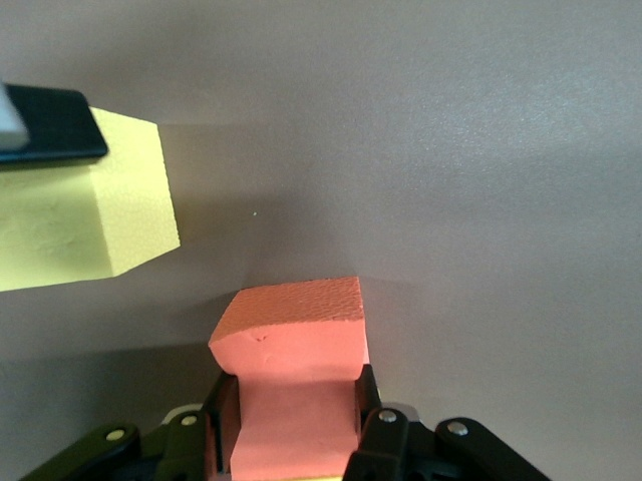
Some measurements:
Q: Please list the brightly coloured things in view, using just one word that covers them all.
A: Blocks
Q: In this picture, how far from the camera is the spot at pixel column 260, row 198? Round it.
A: About 19 cm.
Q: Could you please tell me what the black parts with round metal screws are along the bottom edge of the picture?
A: Gripper fingers
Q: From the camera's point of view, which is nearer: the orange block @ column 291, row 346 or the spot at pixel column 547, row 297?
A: The orange block @ column 291, row 346.
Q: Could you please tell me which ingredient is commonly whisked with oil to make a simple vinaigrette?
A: Vinegar
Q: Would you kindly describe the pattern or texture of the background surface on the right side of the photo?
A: It is plain grey with a soft sheen and no printed pattern.
